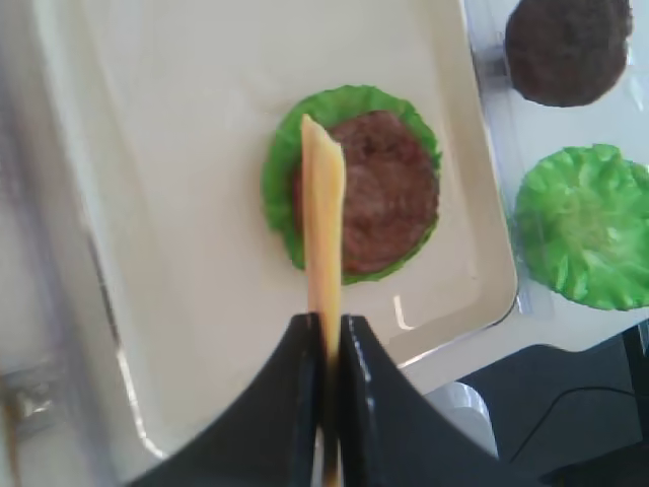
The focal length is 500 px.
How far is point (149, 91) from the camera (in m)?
0.28
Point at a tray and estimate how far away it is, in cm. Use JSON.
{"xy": [172, 93], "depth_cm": 27.9}
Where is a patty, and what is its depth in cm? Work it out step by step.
Location: (392, 188)
Edges: (378, 110), (394, 262)
Size in the image = sqrt((394 - 378)^2 + (262 - 110)^2) = 153 px
True size: about 8.5 cm
Distance from the camera = focal length * true size / size in the image = 500 * 8.5 / 153 = 27.8 cm
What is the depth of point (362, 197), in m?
0.27
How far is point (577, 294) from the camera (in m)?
0.36
